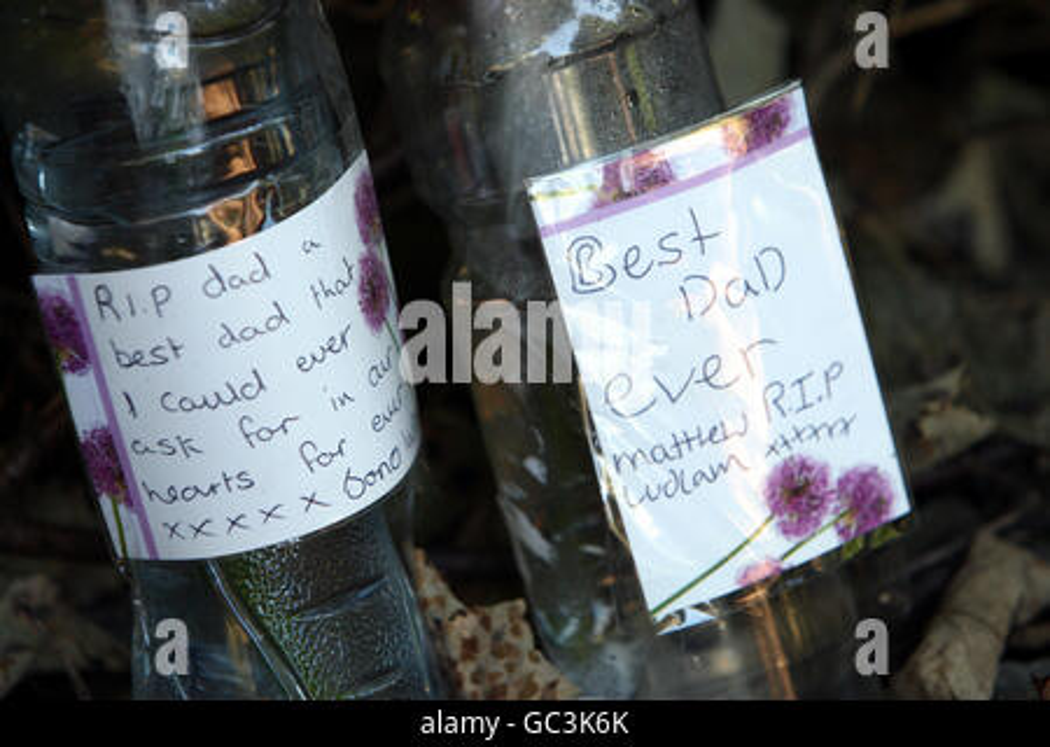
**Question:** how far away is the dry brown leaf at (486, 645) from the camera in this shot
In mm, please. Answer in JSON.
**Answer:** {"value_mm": 407}

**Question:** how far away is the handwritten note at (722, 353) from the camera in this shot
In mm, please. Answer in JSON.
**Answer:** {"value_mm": 379}

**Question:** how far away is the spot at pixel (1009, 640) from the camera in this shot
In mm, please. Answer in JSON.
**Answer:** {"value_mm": 417}

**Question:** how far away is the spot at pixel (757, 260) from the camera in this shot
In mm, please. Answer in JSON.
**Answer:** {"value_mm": 379}

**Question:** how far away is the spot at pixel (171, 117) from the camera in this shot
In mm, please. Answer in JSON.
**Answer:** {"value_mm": 357}

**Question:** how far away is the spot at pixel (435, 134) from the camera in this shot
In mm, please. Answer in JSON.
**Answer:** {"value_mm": 405}

